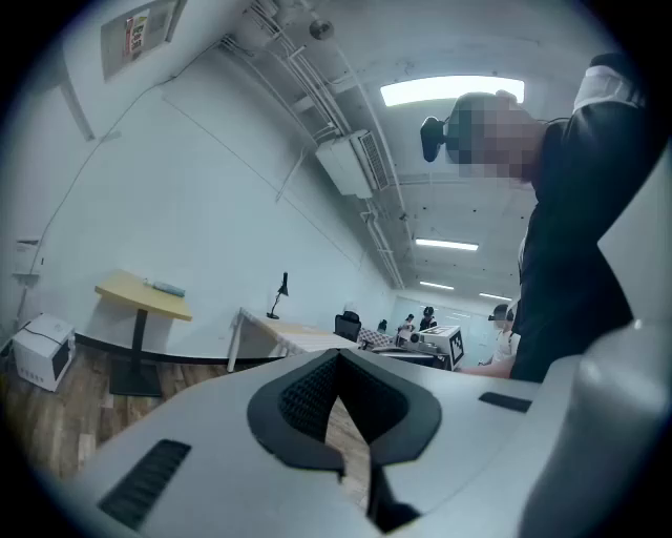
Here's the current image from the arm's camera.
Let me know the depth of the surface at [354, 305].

145.7 inches

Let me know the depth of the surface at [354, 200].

123.1 inches

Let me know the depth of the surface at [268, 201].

66.2 inches

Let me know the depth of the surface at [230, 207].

53.3 inches

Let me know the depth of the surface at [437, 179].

85.9 inches

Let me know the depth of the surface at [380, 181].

82.7 inches

